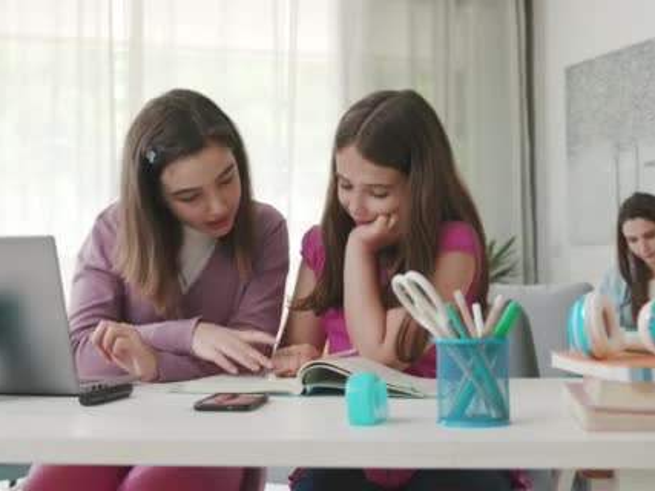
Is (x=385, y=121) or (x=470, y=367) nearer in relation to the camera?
(x=470, y=367)

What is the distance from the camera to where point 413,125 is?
1440 millimetres

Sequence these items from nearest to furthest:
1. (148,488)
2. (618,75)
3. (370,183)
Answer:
(148,488), (370,183), (618,75)

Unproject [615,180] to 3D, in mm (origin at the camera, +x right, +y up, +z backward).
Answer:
(1353, 306, -4478)

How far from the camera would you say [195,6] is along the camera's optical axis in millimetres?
4659

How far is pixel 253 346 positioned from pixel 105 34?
347cm

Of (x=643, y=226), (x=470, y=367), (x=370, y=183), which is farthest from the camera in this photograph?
(x=643, y=226)

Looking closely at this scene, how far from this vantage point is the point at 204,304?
163cm

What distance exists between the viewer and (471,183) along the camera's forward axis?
5067 mm

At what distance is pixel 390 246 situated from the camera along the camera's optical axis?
1482 millimetres

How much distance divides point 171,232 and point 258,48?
3.28 meters

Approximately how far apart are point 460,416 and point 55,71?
3.99 meters

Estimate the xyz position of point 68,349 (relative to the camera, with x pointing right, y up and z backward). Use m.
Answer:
(-0.31, -0.12, -1.14)

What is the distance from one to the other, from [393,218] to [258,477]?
1.37 ft

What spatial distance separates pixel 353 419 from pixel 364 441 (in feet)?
0.31

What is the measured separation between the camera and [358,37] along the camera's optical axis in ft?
15.9

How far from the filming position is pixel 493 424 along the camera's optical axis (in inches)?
34.9

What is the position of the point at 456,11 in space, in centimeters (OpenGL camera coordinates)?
(68, 123, -504)

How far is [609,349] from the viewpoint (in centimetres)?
91

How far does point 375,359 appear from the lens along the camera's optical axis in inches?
54.6

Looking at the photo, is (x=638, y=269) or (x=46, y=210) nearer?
(x=638, y=269)

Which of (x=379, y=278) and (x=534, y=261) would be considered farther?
(x=534, y=261)

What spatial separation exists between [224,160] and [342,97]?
11.0 feet
